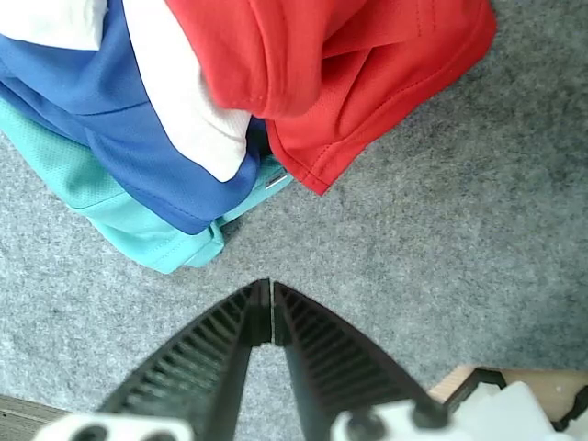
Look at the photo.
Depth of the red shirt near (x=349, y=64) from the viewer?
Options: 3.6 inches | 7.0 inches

7.0 inches

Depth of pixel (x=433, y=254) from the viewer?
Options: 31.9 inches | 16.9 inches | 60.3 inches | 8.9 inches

8.9 inches

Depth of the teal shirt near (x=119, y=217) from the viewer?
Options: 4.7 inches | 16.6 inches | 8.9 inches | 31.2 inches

8.9 inches

